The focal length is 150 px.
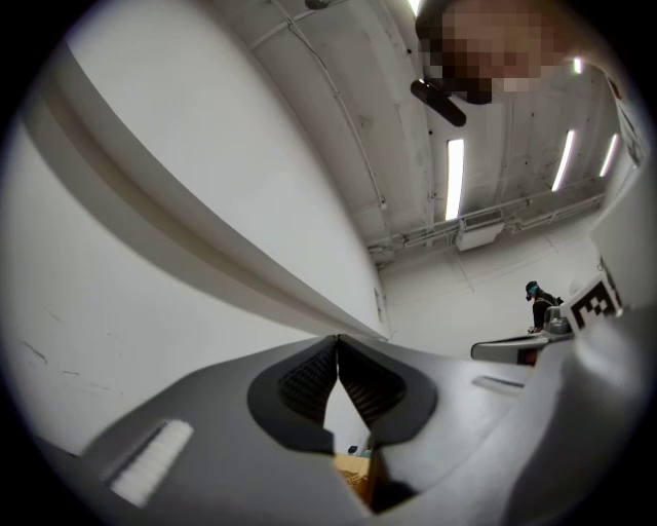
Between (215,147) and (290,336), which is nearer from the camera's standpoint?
(215,147)

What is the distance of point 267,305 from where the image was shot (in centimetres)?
64.5

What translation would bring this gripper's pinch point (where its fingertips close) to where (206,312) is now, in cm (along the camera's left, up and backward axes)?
(40.0, -10.9, -28.6)

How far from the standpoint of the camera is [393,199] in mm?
2288

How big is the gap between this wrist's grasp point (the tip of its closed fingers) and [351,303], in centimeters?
110.4

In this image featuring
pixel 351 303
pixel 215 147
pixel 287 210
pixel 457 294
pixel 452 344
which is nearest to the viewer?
pixel 215 147

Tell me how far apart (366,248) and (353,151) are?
1708 mm

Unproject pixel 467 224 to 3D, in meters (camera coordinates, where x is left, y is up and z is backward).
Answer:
(-2.521, 0.683, -2.272)

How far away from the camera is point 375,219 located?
237.5 cm

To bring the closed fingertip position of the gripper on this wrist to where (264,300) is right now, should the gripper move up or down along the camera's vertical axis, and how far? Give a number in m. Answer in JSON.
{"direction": "down", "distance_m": 0.120}

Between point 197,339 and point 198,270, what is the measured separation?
0.702 feet

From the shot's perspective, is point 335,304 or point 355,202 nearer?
point 335,304

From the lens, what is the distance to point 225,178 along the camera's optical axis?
1.296 feet

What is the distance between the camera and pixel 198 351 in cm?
32.8

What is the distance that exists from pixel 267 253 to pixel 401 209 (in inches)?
99.96

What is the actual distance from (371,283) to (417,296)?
4.316 feet

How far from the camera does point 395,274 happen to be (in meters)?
3.291

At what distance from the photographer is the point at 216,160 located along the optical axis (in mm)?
368

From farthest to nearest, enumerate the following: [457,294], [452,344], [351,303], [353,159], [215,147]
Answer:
[457,294], [452,344], [353,159], [351,303], [215,147]

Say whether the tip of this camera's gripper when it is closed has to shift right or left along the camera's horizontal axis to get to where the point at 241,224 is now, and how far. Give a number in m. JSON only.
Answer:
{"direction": "left", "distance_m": 0.281}

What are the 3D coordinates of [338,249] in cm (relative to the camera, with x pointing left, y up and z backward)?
(-5.7, 9.9, -124.8)

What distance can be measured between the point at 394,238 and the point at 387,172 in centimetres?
128.0

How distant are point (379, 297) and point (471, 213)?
2.178m

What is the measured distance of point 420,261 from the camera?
124.79 inches

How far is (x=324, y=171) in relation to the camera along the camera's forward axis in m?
1.599

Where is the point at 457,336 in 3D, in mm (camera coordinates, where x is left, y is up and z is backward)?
(-2225, -1331, -2120)

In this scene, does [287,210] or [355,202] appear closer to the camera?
[287,210]
